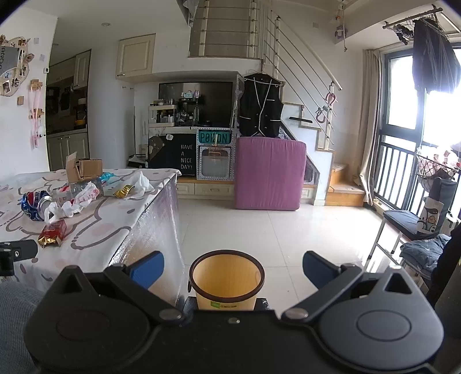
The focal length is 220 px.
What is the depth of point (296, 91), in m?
2.04
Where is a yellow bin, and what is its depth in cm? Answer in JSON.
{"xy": [226, 279], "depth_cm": 82.4}
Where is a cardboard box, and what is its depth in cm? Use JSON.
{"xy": [90, 169], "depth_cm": 50.8}
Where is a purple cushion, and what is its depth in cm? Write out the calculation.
Position in the image: (269, 165)
Edges: (268, 210), (271, 138)
Size in pixels = √((271 - 268)² + (210 - 138)²) = 72 px
Actual size ≈ 75.7 cm
Depth = focal length × actual size / size in pixels = 220 × 75.7 / 72 = 231.3 cm
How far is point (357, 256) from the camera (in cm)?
156.7
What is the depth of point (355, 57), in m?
2.17
